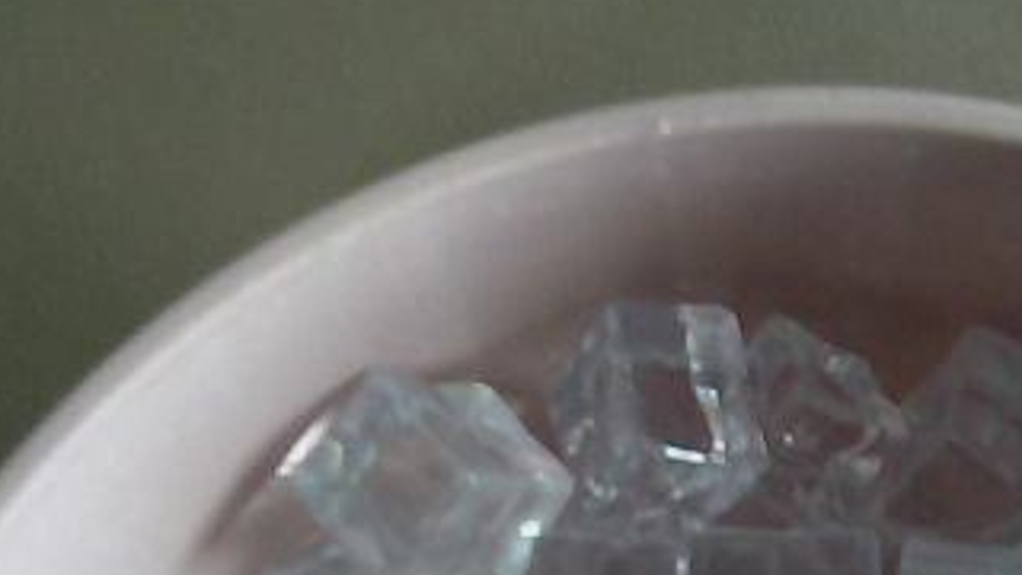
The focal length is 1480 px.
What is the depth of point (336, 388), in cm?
17.2
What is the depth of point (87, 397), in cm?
13.6
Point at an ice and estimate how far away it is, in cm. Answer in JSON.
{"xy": [429, 480], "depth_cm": 17.9}
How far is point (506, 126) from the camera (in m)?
0.239
